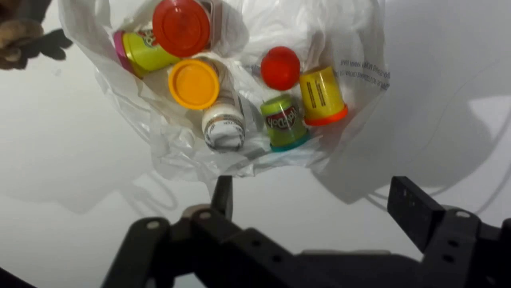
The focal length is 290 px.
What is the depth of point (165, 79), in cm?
32.8
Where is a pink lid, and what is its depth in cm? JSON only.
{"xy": [123, 52], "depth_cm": 28.9}
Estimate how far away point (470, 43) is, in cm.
33.5
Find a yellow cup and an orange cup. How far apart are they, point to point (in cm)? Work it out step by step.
Yellow cup: pixel (321, 94), depth: about 31.8 cm
Orange cup: pixel (193, 84), depth: about 29.9 cm
Difference in the image plane: about 13.5 cm
Depth difference = 31.8 - 29.9 = 1.9 cm
Straight-line distance = sqrt(difference in the image plane^2 + depth difference^2) = sqrt(13.5^2 + 1.9^2) = 13.6 cm
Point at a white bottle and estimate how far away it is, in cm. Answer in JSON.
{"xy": [223, 130], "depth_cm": 28.9}
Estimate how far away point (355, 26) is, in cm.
28.7
